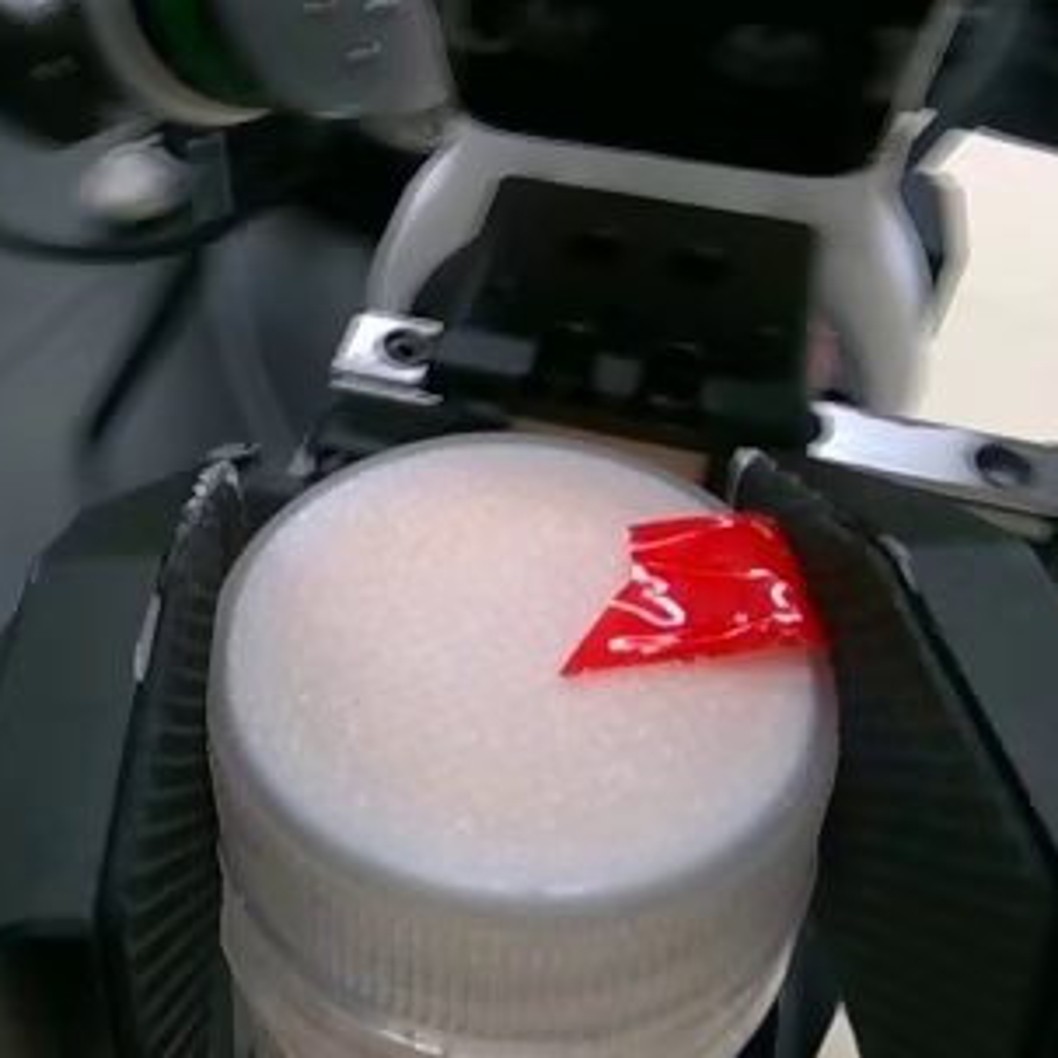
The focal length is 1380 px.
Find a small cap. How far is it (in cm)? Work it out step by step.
Position in the image: (511, 867)
Endpoints: (210, 715), (823, 800)
Apparent size = √((823 − 210)² + (800 − 715)²) = 619 px
True size ≈ 3.4 cm
Depth = focal length × true size ÷ apparent size = 1380 × 3.4 ÷ 619 = 7.6 cm
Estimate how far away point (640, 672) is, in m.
0.08
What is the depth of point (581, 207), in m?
0.14
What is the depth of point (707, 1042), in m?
0.08
